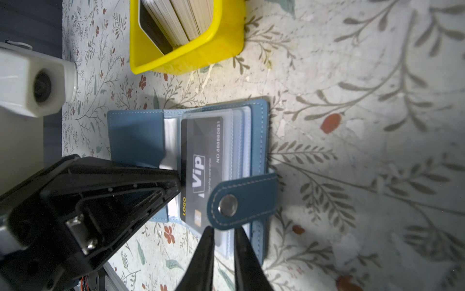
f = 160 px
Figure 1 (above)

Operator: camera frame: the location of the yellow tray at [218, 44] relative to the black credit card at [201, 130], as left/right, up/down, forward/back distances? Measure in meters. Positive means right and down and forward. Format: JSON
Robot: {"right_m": 0.014, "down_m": -0.047, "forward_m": -0.019}
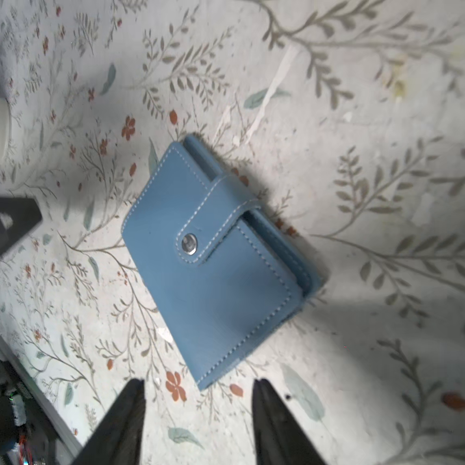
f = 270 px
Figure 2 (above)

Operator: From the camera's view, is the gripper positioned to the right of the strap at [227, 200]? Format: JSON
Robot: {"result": false}
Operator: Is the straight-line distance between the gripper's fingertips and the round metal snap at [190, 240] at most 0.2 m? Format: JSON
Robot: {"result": true}
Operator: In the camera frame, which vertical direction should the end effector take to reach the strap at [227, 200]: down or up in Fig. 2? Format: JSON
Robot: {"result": "up"}
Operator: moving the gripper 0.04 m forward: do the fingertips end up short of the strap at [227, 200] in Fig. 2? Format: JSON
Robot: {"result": true}
